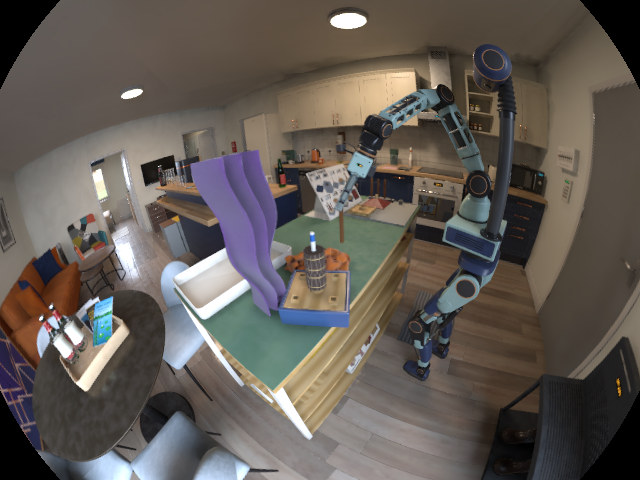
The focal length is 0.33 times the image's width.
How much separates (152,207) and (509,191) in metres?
5.900

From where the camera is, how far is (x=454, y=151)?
229.5cm

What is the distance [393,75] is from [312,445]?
3.558 meters

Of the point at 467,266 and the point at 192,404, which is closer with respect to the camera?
the point at 467,266

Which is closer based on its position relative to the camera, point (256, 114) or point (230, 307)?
point (230, 307)

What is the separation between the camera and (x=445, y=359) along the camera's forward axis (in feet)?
3.751

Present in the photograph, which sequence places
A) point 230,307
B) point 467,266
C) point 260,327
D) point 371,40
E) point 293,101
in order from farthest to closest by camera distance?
point 293,101 > point 371,40 > point 467,266 > point 230,307 > point 260,327

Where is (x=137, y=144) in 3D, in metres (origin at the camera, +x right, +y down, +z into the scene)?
(-3.967, -2.076, 3.093)

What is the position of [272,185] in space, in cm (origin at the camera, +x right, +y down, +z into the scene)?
(-45.8, -52.5, 197.5)

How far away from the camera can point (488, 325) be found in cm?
128.8

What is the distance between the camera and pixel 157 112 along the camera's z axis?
10.117 feet

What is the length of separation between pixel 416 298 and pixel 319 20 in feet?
9.185

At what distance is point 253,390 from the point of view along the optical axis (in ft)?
3.404

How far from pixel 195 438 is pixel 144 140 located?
17.269 ft

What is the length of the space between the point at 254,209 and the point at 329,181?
95.1 cm

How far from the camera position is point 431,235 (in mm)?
2518

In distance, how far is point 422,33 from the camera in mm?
1320

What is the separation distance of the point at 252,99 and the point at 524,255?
18.438 ft

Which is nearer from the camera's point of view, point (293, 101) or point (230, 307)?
point (230, 307)

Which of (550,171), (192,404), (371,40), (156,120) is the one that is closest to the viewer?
(192,404)

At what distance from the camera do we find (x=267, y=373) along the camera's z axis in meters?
0.426

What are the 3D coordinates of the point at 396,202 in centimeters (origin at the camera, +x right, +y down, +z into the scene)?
(53.6, -26.3, 141.2)

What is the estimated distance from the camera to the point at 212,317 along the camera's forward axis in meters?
0.591
